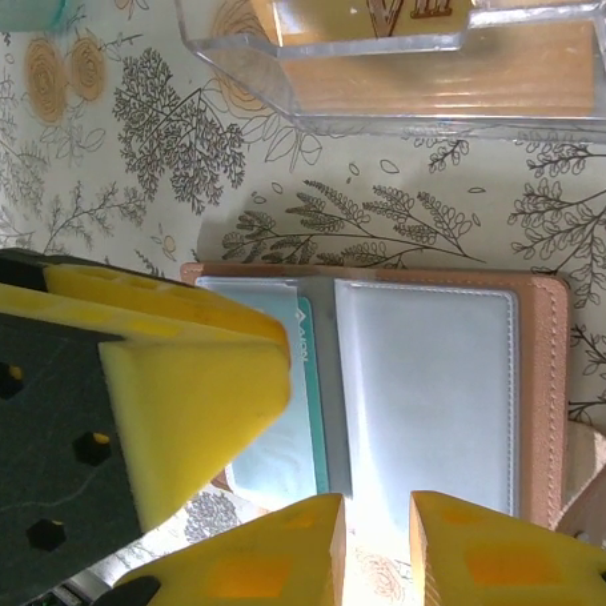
the teal credit card at (313, 400) depth value (centimetres) = 18.2
the teal credit card at (313, 400) L/R = left
